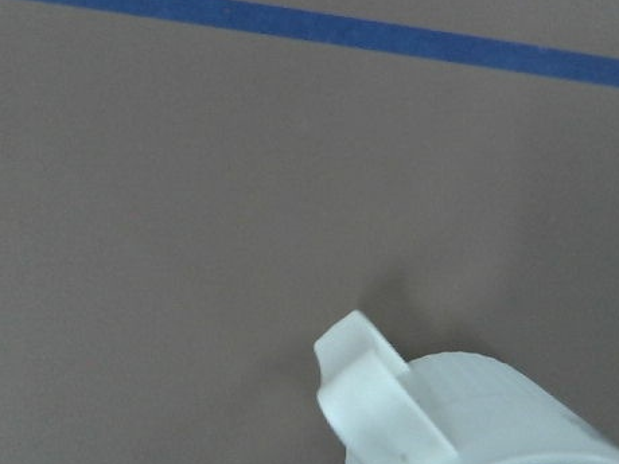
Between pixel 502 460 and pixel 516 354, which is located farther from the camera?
pixel 516 354

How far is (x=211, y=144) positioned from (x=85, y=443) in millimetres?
114

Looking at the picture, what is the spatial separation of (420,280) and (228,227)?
0.071 meters

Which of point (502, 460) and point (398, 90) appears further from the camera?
point (398, 90)

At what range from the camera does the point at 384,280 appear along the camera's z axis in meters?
0.222

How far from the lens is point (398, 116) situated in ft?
0.719

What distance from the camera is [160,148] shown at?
21.6 cm

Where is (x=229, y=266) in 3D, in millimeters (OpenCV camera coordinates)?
(-28, 12, 220)

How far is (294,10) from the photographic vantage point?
21.5 centimetres

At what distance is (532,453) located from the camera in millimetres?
145

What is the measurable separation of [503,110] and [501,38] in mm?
25

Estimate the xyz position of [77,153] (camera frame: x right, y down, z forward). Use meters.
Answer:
(-0.079, -0.026, 0.215)

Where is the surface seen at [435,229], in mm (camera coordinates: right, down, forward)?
(45, -1, 222)

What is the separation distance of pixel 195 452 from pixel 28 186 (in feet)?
0.359

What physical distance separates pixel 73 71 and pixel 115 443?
129mm

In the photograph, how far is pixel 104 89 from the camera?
0.214 m

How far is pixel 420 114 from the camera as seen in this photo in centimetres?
21.9

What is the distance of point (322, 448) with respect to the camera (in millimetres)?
225

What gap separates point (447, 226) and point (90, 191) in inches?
4.90

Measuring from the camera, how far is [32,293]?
0.713 feet
